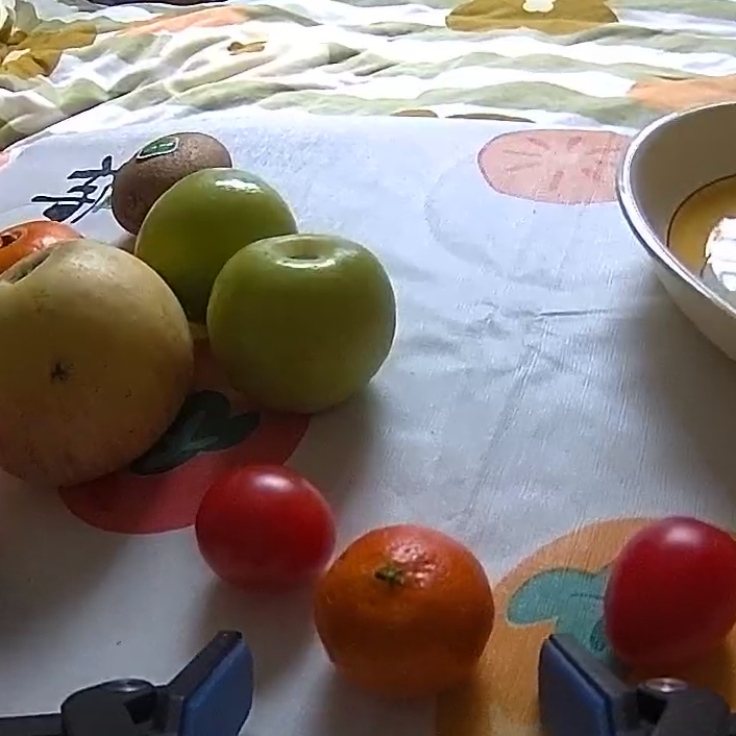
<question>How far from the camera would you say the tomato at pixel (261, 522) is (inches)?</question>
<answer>~6.9 in</answer>
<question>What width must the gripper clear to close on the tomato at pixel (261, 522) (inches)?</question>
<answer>~1.3 in</answer>
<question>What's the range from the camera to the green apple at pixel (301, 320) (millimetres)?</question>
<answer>~201 mm</answer>
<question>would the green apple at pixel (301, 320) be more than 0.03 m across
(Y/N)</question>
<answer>Y</answer>
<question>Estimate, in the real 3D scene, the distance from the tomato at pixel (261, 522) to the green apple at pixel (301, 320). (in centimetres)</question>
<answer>~5.8 cm</answer>
